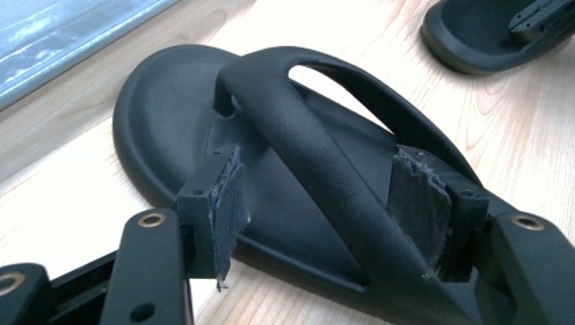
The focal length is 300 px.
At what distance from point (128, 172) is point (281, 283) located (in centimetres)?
9.9

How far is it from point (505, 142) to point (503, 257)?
9.17 inches

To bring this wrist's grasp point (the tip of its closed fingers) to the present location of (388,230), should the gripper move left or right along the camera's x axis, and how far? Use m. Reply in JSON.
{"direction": "right", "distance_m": 0.034}

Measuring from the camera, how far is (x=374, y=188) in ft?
0.560

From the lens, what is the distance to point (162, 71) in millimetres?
174

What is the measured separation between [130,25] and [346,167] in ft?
0.595

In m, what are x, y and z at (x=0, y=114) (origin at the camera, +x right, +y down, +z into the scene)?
(-0.157, -0.027, 0.160)

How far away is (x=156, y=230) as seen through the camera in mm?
66

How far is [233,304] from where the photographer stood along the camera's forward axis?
0.484 feet

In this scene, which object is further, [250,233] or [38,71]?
[38,71]

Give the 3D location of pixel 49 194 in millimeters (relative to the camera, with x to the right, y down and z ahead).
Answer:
(-122, 16, 149)

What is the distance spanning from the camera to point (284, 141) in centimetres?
13.0

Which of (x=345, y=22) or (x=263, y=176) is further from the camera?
(x=345, y=22)

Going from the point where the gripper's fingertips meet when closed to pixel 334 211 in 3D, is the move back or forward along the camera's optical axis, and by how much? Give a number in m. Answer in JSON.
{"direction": "forward", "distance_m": 0.019}

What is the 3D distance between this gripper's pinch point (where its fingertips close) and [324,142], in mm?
22

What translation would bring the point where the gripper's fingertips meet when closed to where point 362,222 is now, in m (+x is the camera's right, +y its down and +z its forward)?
(0.023, 0.024, 0.017)

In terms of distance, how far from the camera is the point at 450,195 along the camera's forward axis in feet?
0.241

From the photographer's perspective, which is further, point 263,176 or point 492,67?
point 492,67

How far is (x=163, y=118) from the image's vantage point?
0.163m

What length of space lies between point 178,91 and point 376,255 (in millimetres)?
139

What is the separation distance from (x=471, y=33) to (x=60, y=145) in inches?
13.34

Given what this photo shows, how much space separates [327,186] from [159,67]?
0.407 feet

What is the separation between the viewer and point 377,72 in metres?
0.244

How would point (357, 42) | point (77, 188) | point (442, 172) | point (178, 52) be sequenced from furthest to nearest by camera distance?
point (357, 42) > point (178, 52) > point (77, 188) > point (442, 172)

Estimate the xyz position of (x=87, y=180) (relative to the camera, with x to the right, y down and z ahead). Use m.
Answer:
(-0.107, 0.010, 0.156)

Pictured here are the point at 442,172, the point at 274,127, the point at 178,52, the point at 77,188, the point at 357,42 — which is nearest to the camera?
the point at 442,172

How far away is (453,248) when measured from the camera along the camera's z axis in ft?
0.246
